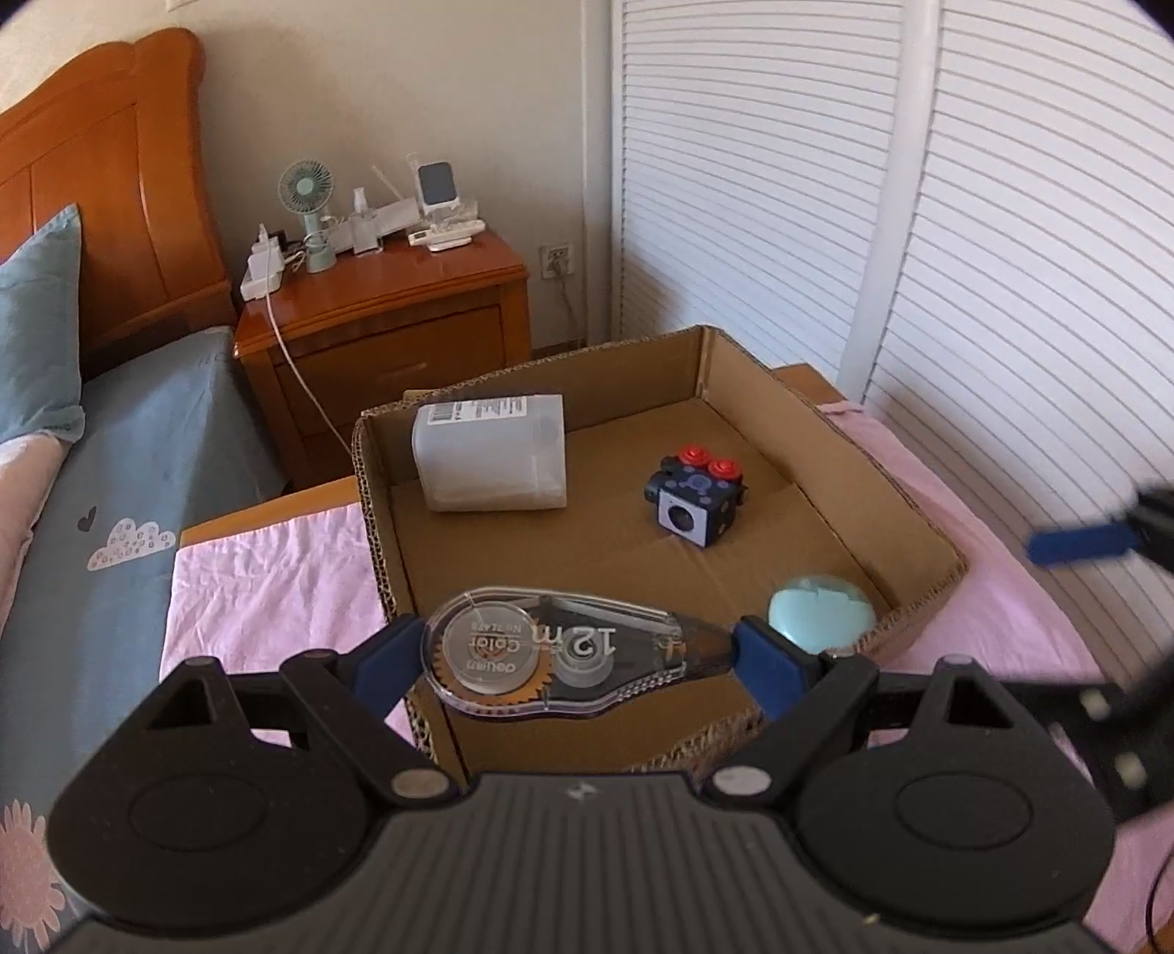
(1) which one closer to camera, the wooden nightstand or the pale blue ball? Use a full sentence.
Solution: Between the wooden nightstand and the pale blue ball, the one closer to the camera is the pale blue ball.
(2) which one closer to camera, the white plastic bottle or the bed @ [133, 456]? Use a full sentence.
Solution: Between the white plastic bottle and the bed, the one closer to the camera is the white plastic bottle.
(3) How wide do my fingers need to spread to hold the white plastic bottle? Use a full sentence.
Solution: A grasp on the white plastic bottle requires a jaw opening of about 0.083 meters.
